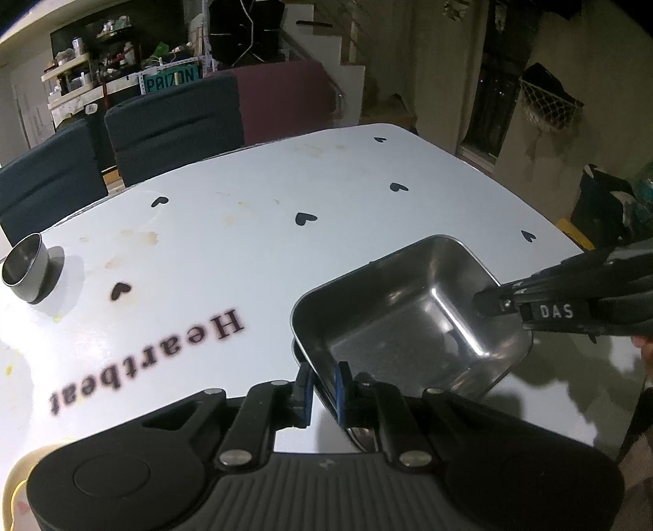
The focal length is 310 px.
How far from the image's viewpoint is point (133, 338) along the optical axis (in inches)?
9.85

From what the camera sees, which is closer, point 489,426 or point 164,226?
point 489,426

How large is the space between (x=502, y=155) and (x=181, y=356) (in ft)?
8.56

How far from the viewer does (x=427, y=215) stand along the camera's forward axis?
0.38 meters

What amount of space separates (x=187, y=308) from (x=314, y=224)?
0.579 ft

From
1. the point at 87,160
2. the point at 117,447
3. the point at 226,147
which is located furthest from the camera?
the point at 226,147

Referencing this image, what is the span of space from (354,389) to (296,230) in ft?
0.90

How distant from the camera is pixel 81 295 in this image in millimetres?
278

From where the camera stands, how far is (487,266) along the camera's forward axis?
32.9 cm

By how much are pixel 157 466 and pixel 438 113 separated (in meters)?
3.04

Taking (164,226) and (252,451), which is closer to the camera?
(252,451)

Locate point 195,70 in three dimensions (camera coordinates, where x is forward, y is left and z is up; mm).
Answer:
(1315, 776, 1361)

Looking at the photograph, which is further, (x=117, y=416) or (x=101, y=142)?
(x=101, y=142)

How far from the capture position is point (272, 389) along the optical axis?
0.313 feet

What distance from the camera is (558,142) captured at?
55.31 inches

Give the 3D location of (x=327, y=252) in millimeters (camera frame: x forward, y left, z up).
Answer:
(330, -1, 51)

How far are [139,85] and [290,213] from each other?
174.8 cm

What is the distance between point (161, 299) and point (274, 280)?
12.0cm

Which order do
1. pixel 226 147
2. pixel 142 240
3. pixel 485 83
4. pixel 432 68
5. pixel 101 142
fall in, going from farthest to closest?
pixel 432 68 > pixel 485 83 > pixel 101 142 > pixel 226 147 > pixel 142 240

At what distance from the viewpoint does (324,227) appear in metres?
0.36

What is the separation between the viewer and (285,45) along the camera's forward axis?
4.723 feet

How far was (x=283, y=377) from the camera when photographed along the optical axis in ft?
0.78

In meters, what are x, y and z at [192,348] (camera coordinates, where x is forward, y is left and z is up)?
(0.250, 0.117, -0.043)
